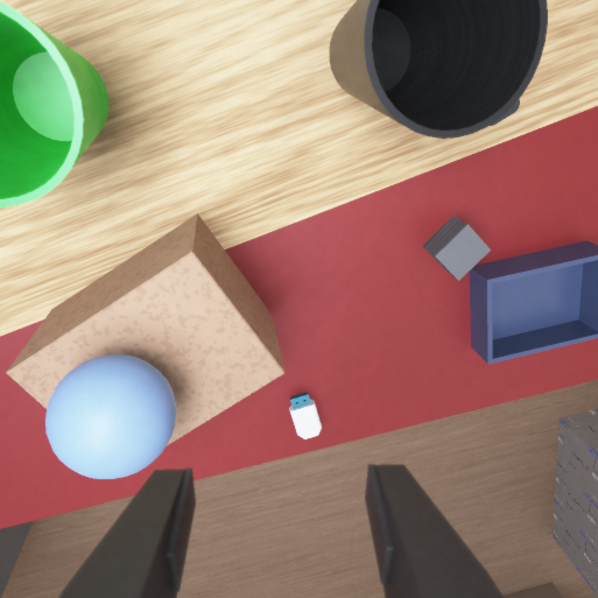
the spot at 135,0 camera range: 26.3 centimetres
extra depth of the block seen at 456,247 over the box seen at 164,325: 6.9 centimetres
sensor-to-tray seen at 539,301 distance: 37.0 centimetres
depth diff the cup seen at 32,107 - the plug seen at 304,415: -10.0 centimetres
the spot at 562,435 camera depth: 155.1 centimetres
